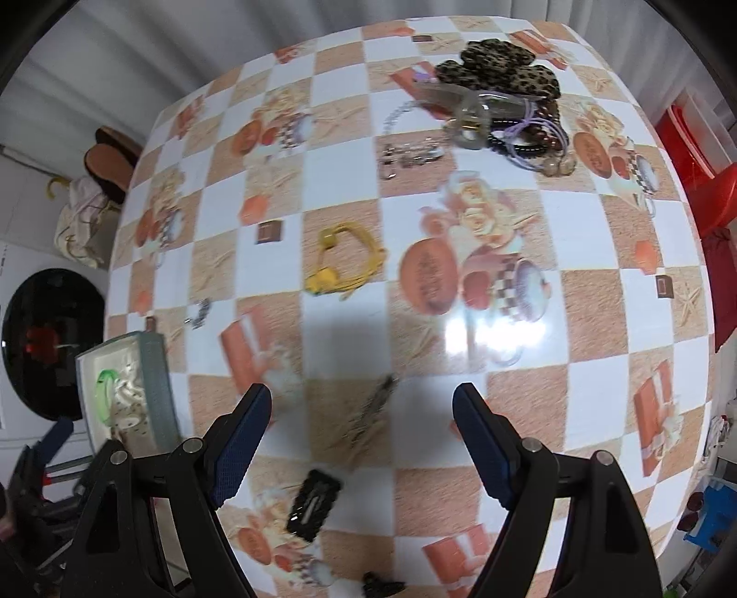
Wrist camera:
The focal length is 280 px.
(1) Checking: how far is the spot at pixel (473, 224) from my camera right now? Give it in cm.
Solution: about 18.7 centimetres
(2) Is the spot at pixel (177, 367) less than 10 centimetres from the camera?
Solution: no
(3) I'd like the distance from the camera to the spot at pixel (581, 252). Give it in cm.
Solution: about 16.3 centimetres
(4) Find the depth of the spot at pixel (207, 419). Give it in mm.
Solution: about 223 millimetres
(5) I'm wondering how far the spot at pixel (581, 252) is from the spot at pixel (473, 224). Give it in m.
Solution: about 0.090 metres
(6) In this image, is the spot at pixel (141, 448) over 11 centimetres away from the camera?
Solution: yes
